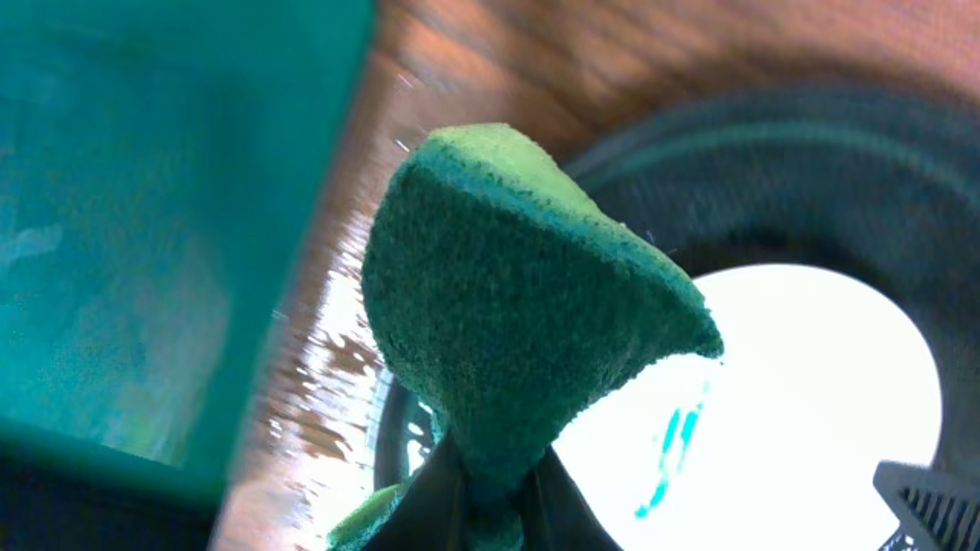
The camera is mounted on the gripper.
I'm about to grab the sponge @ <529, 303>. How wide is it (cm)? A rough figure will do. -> 5 centimeters.
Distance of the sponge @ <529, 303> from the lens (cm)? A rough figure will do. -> 7 centimeters.
